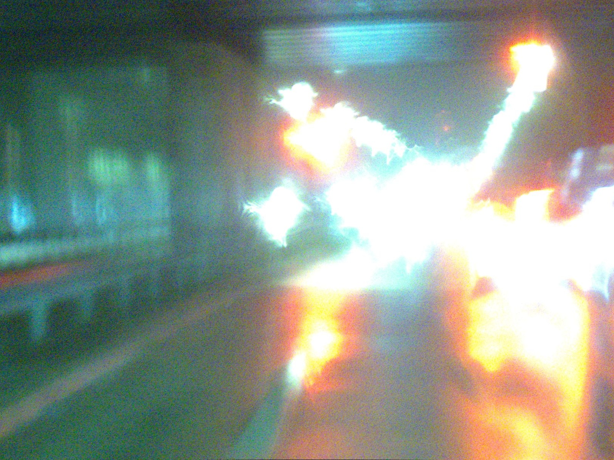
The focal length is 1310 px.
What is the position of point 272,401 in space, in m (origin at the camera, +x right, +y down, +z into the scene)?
(-0.28, 1.36, 10.48)

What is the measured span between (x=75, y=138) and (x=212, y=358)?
200 ft

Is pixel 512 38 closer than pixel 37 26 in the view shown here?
No

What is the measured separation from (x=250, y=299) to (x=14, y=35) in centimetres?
1203

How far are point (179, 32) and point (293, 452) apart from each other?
21247mm

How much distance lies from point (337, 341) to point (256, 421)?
20.3ft

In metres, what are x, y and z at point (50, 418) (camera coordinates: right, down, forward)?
(-1.81, 1.32, 9.30)

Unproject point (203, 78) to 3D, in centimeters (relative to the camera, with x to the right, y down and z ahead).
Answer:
(-219, -317, 2774)

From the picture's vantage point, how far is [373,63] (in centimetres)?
3417

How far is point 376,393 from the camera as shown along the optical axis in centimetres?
1097

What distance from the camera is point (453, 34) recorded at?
2740 cm

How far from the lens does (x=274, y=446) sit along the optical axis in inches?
339

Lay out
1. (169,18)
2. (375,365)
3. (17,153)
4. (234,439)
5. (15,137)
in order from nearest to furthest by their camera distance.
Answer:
(234,439) < (375,365) < (169,18) < (17,153) < (15,137)

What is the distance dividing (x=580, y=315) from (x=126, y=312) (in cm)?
952

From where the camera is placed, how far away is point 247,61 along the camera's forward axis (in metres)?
29.8

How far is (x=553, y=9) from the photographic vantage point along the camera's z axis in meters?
23.8

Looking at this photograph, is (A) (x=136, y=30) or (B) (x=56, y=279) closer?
(B) (x=56, y=279)

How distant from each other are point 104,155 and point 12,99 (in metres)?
8.95

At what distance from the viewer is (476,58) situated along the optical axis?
109ft

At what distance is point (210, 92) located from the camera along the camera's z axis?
27797 millimetres

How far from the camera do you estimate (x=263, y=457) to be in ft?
27.1

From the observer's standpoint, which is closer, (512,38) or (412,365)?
(412,365)

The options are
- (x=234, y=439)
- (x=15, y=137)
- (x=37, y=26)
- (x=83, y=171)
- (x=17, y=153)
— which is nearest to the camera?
(x=234, y=439)
